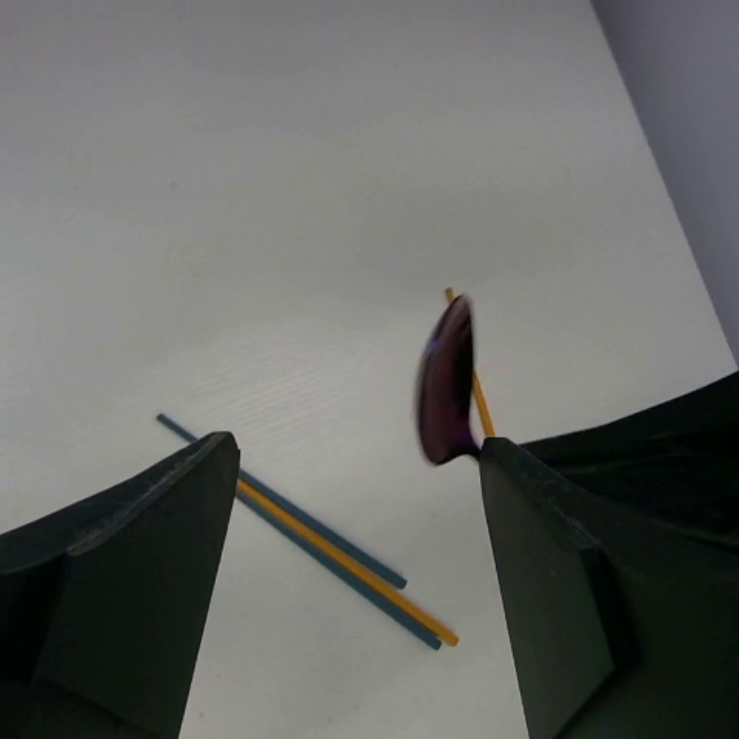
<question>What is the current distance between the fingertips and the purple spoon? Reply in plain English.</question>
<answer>1.0in, roughly.</answer>
